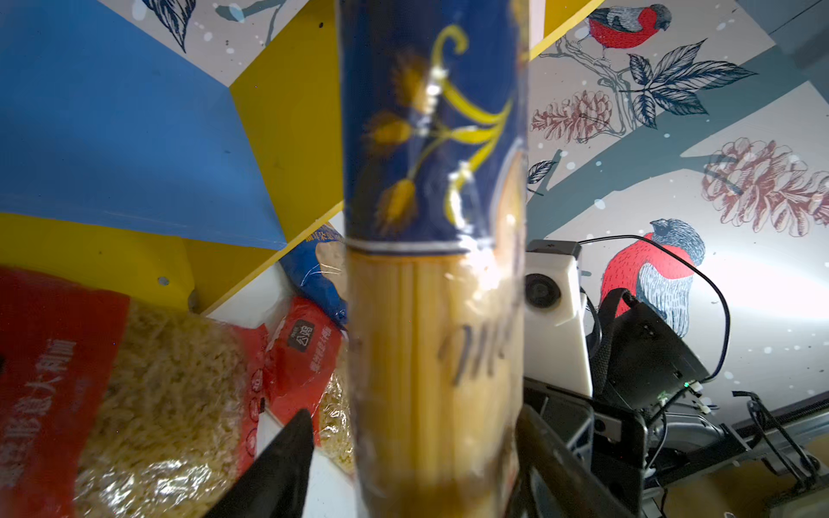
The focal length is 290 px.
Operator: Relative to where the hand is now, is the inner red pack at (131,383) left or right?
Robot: Going by the photo, left.
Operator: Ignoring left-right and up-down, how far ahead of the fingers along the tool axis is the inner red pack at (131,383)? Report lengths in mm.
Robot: About 90 mm, forward only.
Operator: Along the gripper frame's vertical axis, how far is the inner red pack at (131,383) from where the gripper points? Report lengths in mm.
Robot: It's 87 mm down in the gripper's frame.
